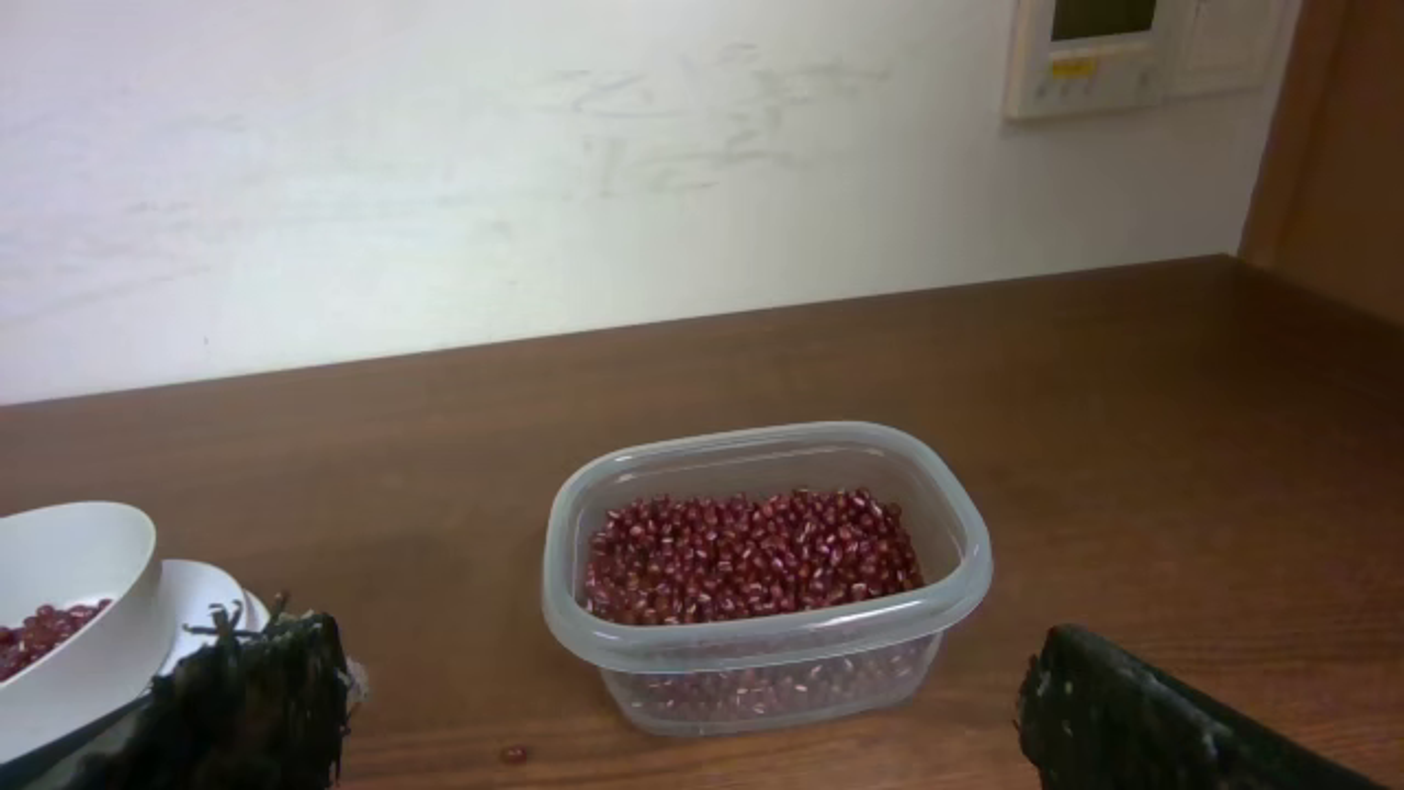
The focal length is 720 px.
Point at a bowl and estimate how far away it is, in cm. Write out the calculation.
Pixel: (825, 661)
Endpoints: (545, 608), (991, 548)
Size in pixels = √((991 - 545)² + (608 - 548)²) = 450 px
Actual size ≈ 15.4 cm
Depth = focal length · actual size / size in pixels = 720 · 15.4 / 450 = 24.6 cm
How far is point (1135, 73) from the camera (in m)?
0.56
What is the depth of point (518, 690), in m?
0.30
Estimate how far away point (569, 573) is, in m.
0.26
